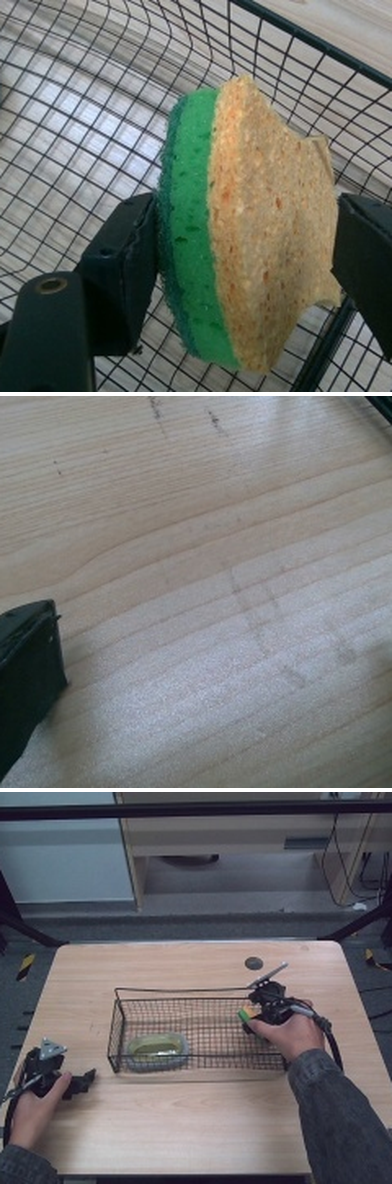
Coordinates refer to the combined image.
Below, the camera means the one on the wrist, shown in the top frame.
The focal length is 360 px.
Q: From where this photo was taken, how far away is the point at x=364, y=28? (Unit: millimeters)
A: It's about 198 millimeters away.
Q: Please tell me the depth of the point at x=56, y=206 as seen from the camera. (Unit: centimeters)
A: The camera is 18.9 centimeters from the point at x=56, y=206.
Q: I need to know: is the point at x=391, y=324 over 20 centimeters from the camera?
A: No
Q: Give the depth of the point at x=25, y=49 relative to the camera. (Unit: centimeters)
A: The depth is 20.6 centimeters.
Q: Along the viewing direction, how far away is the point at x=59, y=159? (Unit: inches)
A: Looks like 7.6 inches.
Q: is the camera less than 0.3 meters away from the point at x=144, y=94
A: Yes
